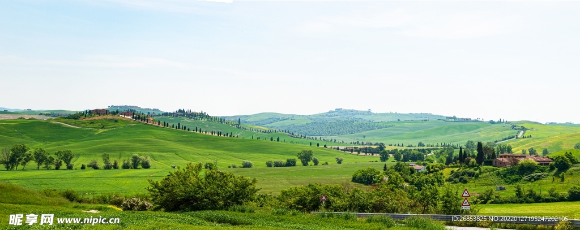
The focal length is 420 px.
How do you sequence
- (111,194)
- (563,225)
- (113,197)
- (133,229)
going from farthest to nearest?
(111,194) → (113,197) → (563,225) → (133,229)

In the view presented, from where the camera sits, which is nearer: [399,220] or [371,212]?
[399,220]

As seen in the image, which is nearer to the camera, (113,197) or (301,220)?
(301,220)

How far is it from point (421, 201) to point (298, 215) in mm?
15851

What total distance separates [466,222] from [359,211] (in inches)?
465

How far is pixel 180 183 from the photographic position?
147 feet

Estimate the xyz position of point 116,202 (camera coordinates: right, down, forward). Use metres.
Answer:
(-22.70, 11.52, 55.12)

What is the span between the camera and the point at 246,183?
48000 mm

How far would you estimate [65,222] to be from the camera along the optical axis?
99.1 feet

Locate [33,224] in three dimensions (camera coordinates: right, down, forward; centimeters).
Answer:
(-1762, 754, 2883)

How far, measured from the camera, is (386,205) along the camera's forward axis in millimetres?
45000

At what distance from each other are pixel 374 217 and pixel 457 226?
7798 millimetres

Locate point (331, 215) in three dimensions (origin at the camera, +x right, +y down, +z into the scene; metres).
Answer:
(3.71, 9.05, 37.94)

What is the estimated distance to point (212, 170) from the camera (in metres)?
49.7

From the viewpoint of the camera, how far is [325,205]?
4922 centimetres

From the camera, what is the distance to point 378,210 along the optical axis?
148ft

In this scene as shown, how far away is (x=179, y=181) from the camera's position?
150ft

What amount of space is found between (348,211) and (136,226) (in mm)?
20389

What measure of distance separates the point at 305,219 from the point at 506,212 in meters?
46.8

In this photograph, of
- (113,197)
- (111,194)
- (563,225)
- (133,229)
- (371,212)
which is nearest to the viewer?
(133,229)

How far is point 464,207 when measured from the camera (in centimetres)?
3694

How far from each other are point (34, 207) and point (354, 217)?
29.9 metres

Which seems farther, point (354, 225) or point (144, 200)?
point (144, 200)
